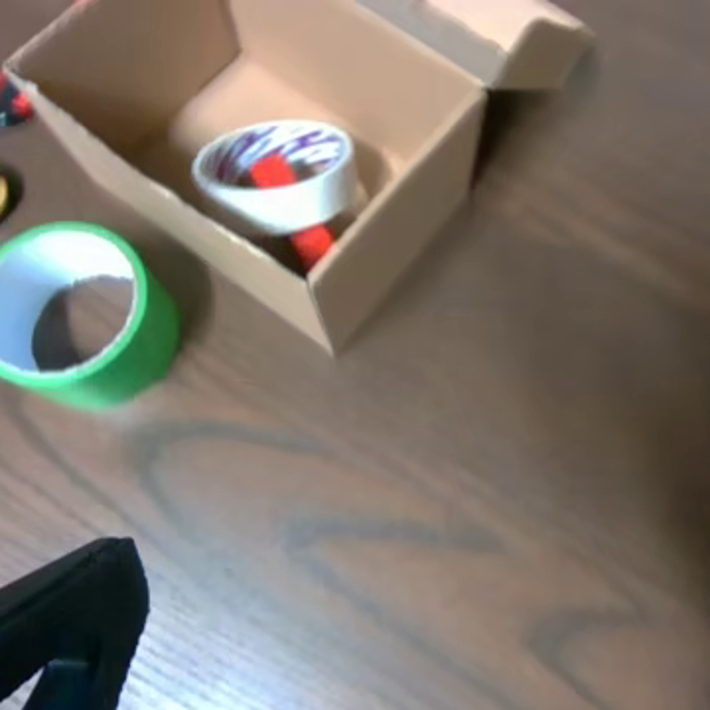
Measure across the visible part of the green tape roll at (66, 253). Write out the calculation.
Actual span: about 8.9 cm
Opposite edges: (42, 395), (108, 230)
Span in pixels = sqrt((108 - 42)^2 + (395 - 230)^2) = 178 px
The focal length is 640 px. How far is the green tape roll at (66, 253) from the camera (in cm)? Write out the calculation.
Distance from the camera = focal length * actual span / span in pixels = 640 * 8.9 / 178 = 32.0 cm
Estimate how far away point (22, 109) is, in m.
0.398
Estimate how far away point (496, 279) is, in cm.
38.8
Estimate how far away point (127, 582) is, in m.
0.092
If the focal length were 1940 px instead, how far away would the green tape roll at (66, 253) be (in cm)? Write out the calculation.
Distance from the camera = focal length * actual span / span in pixels = 1940 * 8.9 / 178 = 97.0 cm
